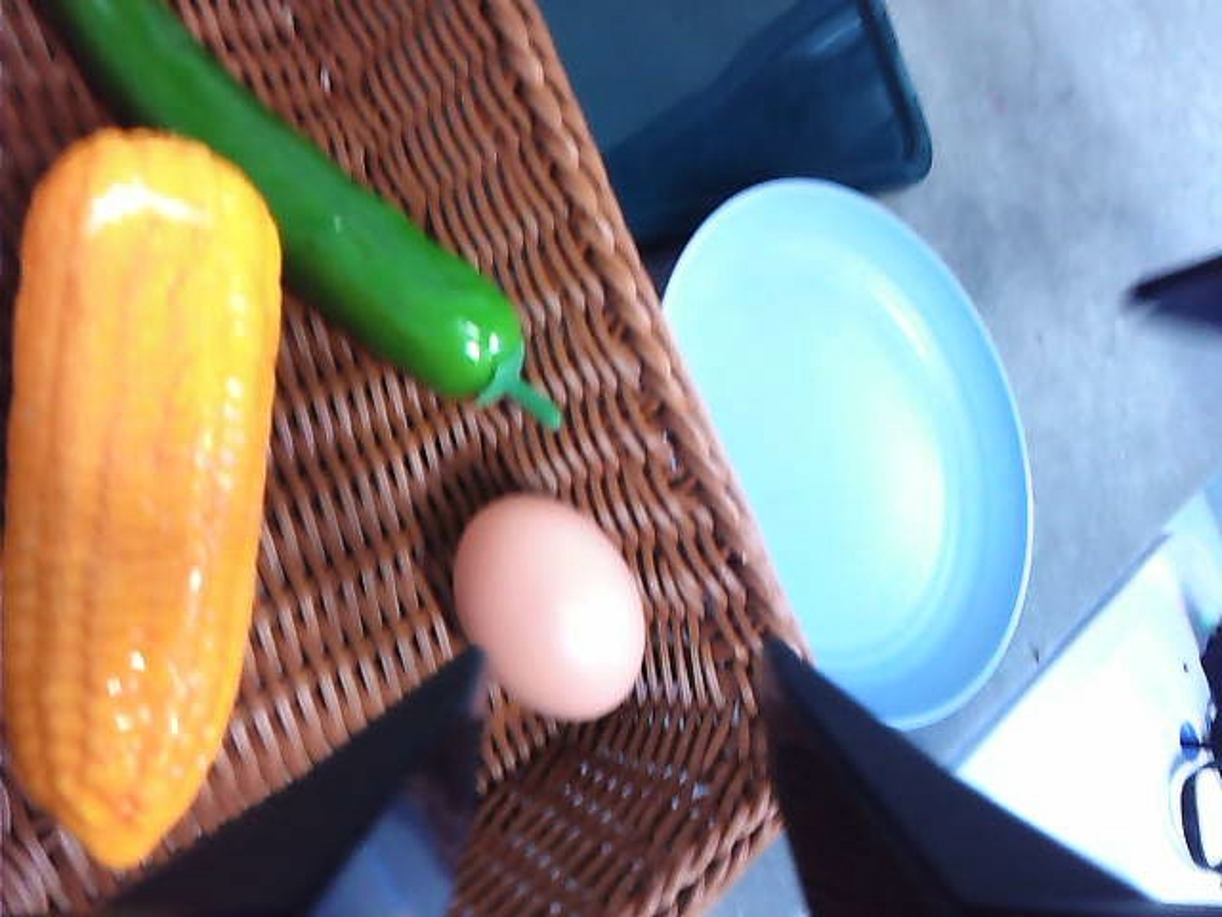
How wide is the egg @ 550,606 where the fingers would close on it in millimeters? A rough figure will do. Answer: 43 millimeters
Which is the more distant of the egg @ 550,606 and the corn cob @ 136,480? Answer: The egg
Now find how far the green pepper @ 325,239 is from the corn cob @ 136,480. (Unit: millimeters) A rough figure will do. Answer: 77 millimeters
Find the distance between the green pepper @ 325,239 and the camera. (Unit: millimeters) A rough figure will do. Answer: 208 millimeters
